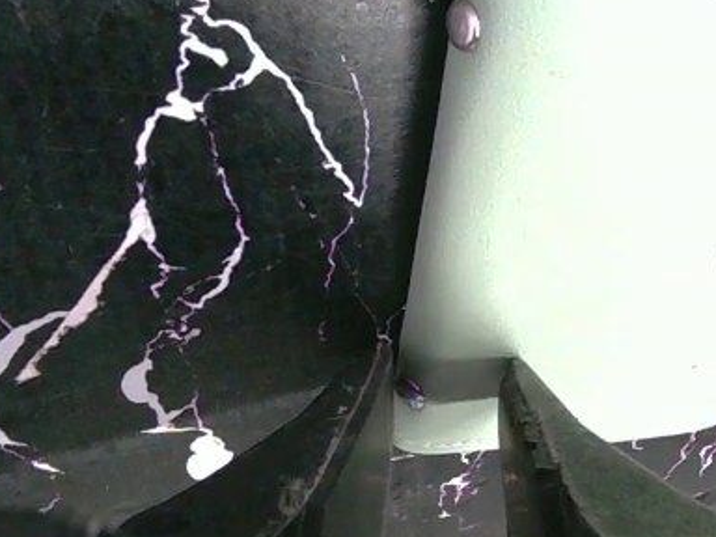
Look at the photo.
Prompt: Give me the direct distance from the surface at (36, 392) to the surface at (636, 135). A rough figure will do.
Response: 4in.

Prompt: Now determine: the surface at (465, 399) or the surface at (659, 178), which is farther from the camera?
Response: The surface at (465, 399).

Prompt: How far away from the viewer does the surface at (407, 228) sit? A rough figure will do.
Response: 5in.

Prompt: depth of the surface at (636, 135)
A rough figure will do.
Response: 4in.

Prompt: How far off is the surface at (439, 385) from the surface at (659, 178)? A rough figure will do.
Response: 2in.

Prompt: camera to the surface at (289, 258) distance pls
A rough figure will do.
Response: 5in.

